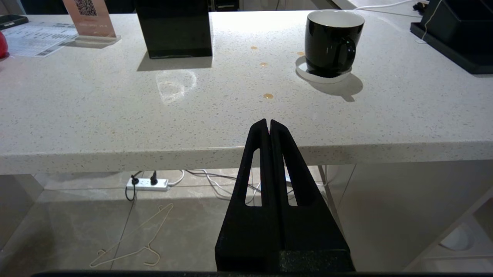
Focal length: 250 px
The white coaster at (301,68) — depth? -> About 48.0cm.
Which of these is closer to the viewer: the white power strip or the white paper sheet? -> The white paper sheet.
